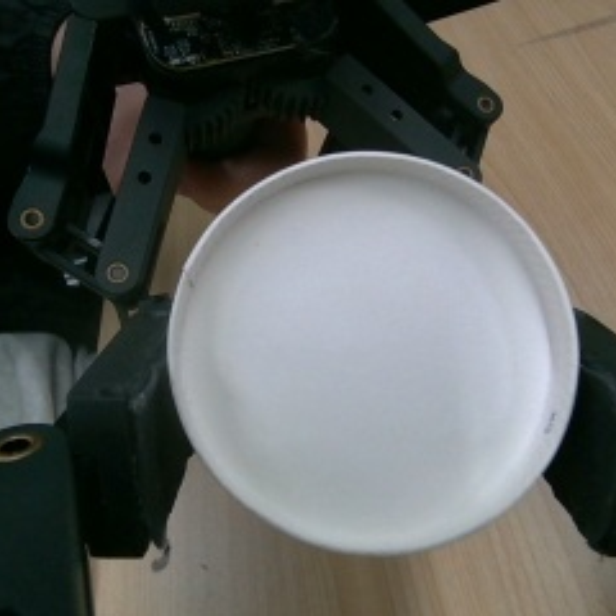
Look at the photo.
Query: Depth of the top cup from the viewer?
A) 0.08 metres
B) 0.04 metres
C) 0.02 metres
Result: A) 0.08 metres
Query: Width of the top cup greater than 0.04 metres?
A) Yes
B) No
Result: A) Yes
